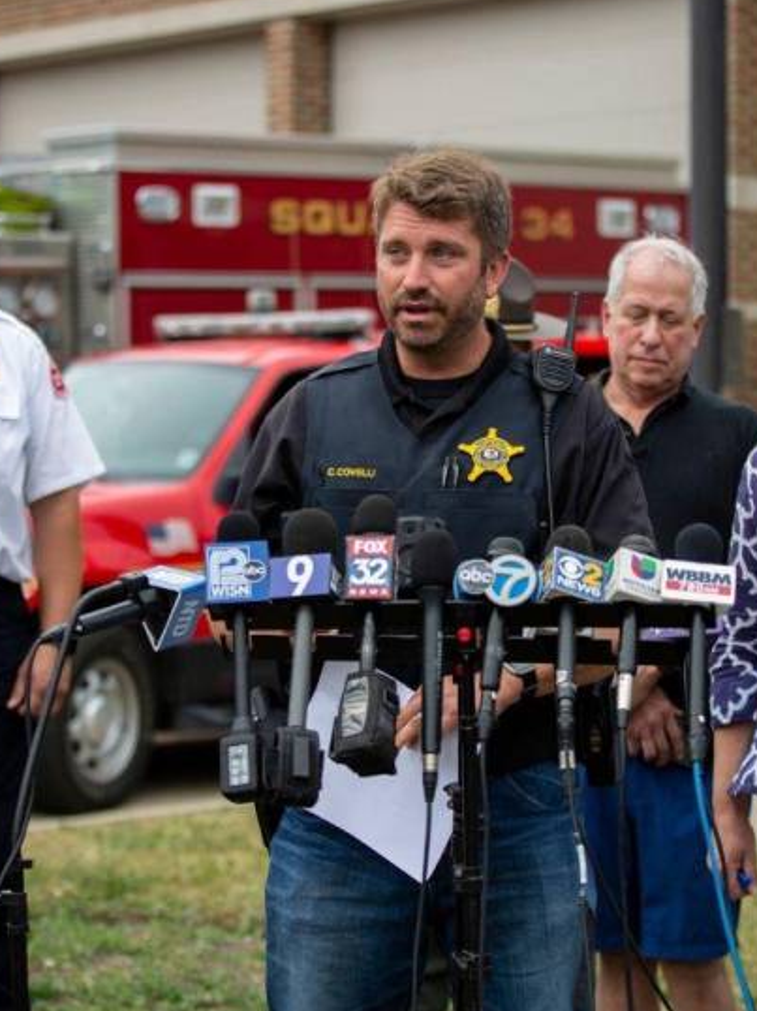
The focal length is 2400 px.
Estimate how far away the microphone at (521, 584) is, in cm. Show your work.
Edges: (495, 539), (485, 743)
Real span parallel to the image plane ≈ 29.9 cm
Span in pixels = √((495 − 485)² + (743 − 539)²) = 204 px
Depth = focal length × real span ÷ span in pixels = 2400 × 29.9 ÷ 204 = 351.8 cm
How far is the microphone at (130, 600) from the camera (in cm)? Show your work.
Edges: (78, 608), (205, 608)
Real span parallel to the image plane ≈ 20.2 cm
Span in pixels = 205 − 78 = 127 px
Depth = focal length × real span ÷ span in pixels = 2400 × 20.2 ÷ 127 = 381.7 cm
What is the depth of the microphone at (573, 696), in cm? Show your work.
Edges: (562, 525), (576, 783)
Real span parallel to the image plane ≈ 37.5 cm
Span in pixels = √((576 − 562)² + (783 − 525)²) = 258 px
Depth = focal length × real span ÷ span in pixels = 2400 × 37.5 ÷ 258 = 348.8 cm
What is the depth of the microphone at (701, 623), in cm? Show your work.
Edges: (702, 523), (699, 774)
Real span parallel to the image plane ≈ 36.6 cm
Span in pixels = √((702 − 699)² + (774 − 523)²) = 251 px
Depth = focal length × real span ÷ span in pixels = 2400 × 36.6 ÷ 251 = 350.0 cm
